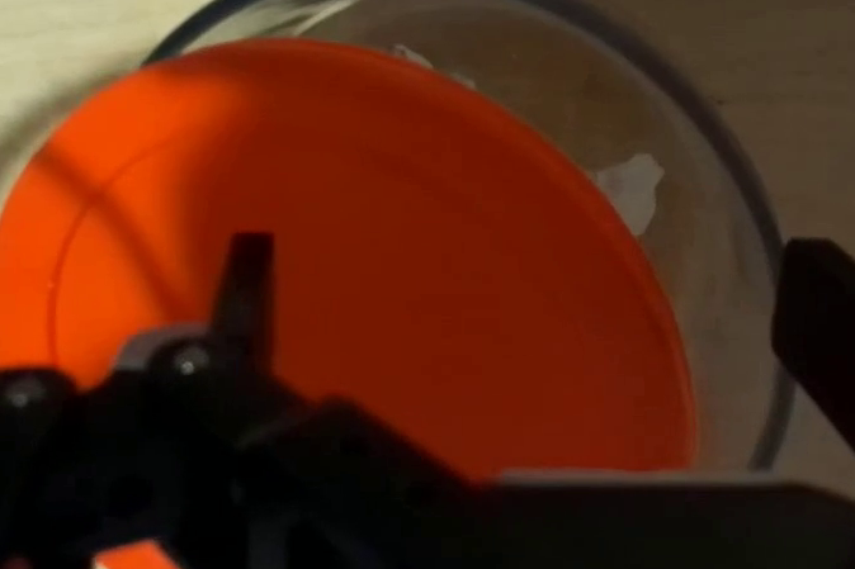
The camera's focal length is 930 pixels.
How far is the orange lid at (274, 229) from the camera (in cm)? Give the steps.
Real span ≈ 13.1 cm
Endpoints: (24, 172), (674, 322)
Apparent span = sqrt((674 - 24)^2 + (322 - 172)^2) = 667 px
Distance = focal length * real span / apparent span = 930 * 13.1 / 667 = 18.3 cm
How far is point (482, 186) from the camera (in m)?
0.164
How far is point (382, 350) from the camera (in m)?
0.178
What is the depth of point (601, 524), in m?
0.090
